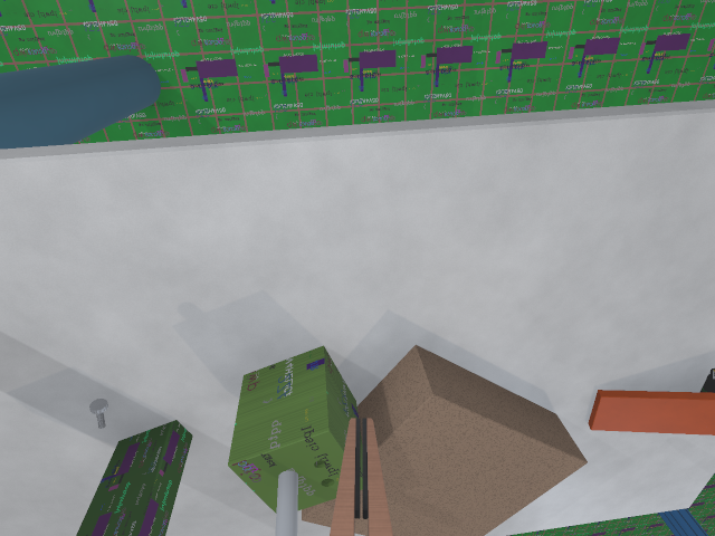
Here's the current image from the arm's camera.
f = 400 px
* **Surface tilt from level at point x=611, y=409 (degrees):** 14
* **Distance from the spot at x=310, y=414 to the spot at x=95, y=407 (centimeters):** 17.8
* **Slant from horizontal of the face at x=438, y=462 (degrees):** 0
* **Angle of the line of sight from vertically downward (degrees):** 32
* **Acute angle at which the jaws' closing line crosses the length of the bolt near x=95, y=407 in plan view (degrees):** 77
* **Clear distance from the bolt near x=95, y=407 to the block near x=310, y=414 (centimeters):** 10.7
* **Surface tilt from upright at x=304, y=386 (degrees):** 0
